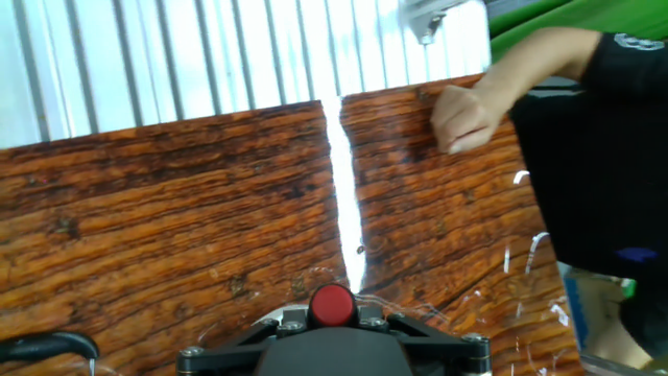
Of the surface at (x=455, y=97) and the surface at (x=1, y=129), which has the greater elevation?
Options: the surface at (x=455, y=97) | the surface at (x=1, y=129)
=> the surface at (x=455, y=97)
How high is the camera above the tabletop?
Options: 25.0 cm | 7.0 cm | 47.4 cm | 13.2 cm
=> 47.4 cm
